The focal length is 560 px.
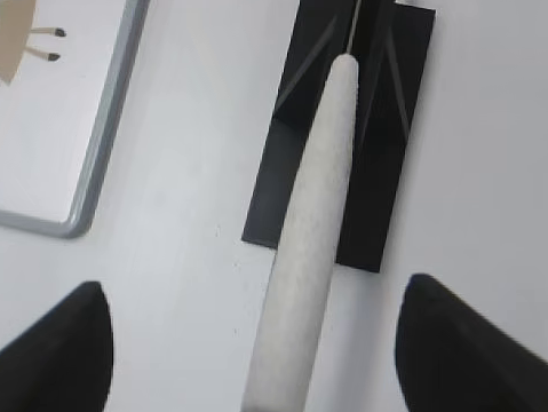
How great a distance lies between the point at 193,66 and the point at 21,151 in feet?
0.37

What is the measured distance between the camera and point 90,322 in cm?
10.5

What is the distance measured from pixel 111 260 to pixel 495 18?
0.26m

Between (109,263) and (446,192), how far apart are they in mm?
194

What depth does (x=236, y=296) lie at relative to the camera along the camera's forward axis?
0.31m

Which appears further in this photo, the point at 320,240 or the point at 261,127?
the point at 261,127

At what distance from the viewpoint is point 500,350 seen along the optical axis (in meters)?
0.09

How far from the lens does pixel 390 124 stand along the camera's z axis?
29.3 cm

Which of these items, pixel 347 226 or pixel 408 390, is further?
pixel 347 226

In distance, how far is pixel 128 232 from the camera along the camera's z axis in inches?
12.61

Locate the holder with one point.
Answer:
[375,80]

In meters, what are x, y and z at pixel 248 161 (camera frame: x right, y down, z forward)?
(-0.015, -0.025, 0.323)

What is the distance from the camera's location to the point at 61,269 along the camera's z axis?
0.32m

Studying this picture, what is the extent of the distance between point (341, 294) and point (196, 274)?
0.269 ft

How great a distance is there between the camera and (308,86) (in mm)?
273

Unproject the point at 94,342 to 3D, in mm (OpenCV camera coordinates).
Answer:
(-34, 26, 107)

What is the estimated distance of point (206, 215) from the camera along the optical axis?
0.32m

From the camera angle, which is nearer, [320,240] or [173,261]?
[320,240]
